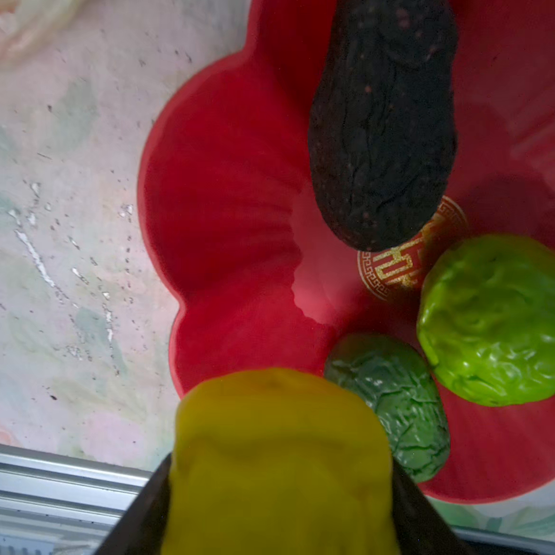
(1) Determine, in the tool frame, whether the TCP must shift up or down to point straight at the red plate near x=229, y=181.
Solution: up
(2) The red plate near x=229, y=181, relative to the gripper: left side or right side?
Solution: left
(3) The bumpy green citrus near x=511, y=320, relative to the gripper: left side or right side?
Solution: right
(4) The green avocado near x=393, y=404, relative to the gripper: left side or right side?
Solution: right
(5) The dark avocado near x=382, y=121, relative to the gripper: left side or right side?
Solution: right
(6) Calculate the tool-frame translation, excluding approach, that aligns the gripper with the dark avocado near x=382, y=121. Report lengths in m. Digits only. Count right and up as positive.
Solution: [0.035, 0.084]
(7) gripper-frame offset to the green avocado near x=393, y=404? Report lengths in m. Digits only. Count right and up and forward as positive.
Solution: [0.056, -0.026, 0.046]
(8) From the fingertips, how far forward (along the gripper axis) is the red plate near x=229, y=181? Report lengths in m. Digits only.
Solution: 0.077
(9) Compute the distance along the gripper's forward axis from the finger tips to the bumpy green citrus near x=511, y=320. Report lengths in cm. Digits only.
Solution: 4.3
